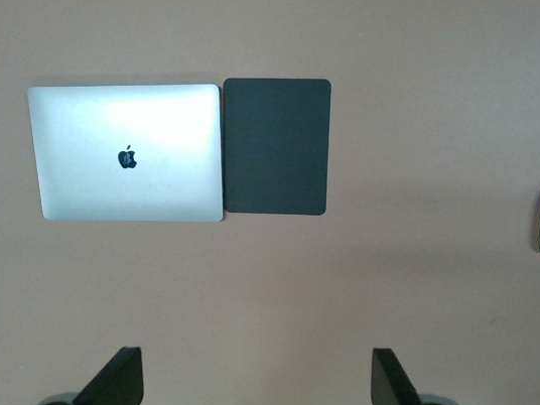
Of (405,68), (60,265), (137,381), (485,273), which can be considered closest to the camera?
(137,381)

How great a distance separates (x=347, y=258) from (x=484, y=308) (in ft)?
0.807

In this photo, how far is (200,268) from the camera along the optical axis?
0.655 metres

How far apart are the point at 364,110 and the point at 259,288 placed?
1.090 ft

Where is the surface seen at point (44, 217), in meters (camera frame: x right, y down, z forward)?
(-0.376, 0.025, 0.659)

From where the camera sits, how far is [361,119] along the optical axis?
1.964 feet

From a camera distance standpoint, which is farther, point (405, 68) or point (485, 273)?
point (485, 273)

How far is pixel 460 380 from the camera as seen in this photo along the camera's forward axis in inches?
25.67

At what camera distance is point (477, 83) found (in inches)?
22.75

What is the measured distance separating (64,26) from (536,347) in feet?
3.016

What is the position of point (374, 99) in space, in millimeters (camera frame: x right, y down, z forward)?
(158, -156, 592)

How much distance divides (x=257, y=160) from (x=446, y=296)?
15.11 inches

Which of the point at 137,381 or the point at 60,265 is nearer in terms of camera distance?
the point at 137,381

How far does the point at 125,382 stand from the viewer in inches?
5.29

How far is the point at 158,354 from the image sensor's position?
2.253ft

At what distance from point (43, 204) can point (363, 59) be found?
561 millimetres

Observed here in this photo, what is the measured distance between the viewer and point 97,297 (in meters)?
0.678

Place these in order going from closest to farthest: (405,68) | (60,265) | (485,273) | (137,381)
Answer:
1. (137,381)
2. (405,68)
3. (485,273)
4. (60,265)

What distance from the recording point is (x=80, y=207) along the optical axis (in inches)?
25.55

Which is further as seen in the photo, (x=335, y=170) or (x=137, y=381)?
(x=335, y=170)

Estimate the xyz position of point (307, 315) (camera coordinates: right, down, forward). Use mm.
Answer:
(64, 193, 654)

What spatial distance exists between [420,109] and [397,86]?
1.96 inches

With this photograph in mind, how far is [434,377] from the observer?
0.655m
